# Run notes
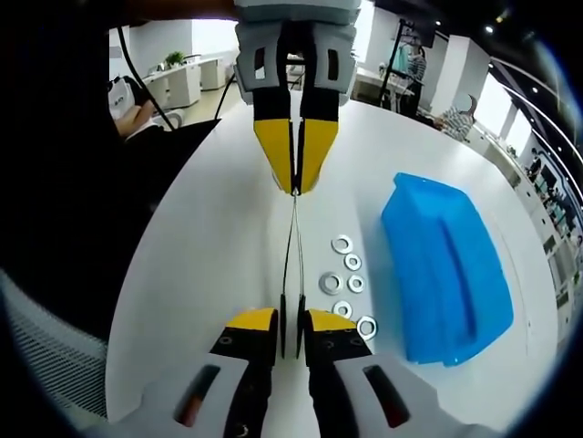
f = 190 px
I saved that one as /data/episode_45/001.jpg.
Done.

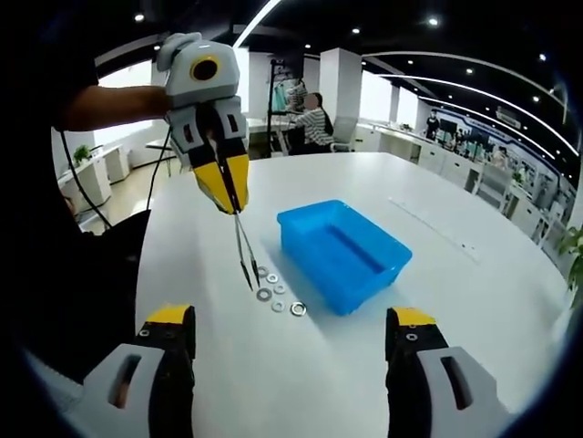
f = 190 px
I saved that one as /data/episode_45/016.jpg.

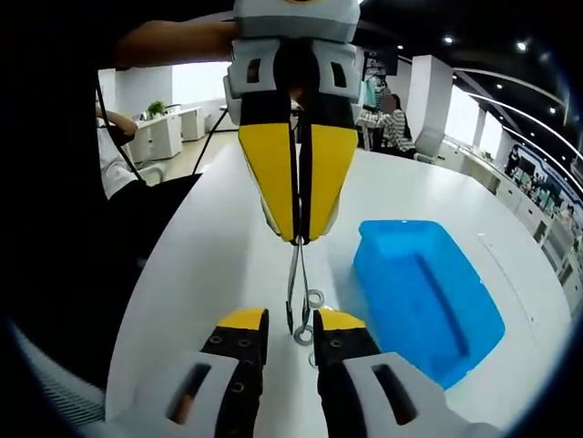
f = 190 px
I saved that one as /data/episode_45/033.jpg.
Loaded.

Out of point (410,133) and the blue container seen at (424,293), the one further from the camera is point (410,133).
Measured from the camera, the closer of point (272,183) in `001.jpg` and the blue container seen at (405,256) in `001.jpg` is the blue container seen at (405,256) in `001.jpg`.
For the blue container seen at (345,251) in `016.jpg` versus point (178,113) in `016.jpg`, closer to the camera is point (178,113) in `016.jpg`.
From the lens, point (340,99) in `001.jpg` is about 10.0 cm away.
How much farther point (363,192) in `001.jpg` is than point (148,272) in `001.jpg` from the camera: 8.6 cm.
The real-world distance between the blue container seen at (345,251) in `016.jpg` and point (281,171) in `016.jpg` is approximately 39.2 cm.
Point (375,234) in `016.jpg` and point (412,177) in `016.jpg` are 58.9 cm apart.
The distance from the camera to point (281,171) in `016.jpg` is 60.2 cm.
